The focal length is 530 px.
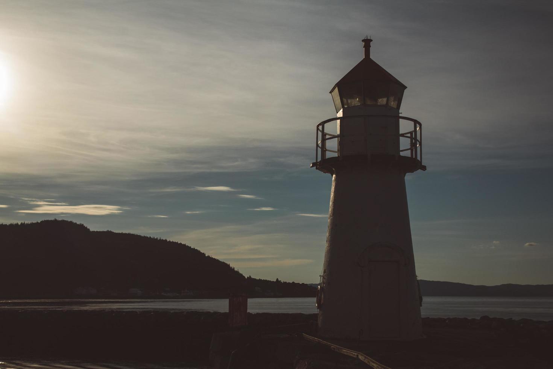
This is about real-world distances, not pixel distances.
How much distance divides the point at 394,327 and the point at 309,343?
2.30 m

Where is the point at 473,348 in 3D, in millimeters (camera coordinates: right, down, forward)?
(4468, 3716, 12039)

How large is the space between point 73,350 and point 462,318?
20890 mm

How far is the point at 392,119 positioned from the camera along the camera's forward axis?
14211 mm

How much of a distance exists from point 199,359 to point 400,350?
605 inches

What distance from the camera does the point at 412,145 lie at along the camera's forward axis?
560 inches

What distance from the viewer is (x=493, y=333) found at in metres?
15.1

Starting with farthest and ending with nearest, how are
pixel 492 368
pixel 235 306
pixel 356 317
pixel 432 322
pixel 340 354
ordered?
pixel 432 322 > pixel 235 306 > pixel 356 317 > pixel 340 354 > pixel 492 368

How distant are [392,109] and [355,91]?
1116 mm

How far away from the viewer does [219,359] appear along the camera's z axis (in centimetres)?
1456

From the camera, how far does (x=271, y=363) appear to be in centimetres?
1301

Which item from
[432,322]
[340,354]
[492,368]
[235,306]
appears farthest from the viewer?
[432,322]

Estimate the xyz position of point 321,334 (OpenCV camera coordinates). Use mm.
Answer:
(1199, 3988, 14125)

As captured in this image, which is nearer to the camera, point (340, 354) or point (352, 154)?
point (340, 354)

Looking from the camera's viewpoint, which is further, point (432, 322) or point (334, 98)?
point (432, 322)

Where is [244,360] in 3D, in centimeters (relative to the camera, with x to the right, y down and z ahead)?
(-84, 461, 1384)

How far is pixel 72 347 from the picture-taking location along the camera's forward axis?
30.2 m

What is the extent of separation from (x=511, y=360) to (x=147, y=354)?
20263mm

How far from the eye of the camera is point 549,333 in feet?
51.1

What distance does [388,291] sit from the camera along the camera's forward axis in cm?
1350

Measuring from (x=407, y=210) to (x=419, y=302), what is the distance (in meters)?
2.48

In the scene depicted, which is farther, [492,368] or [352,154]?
[352,154]

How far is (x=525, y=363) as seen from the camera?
10.0m
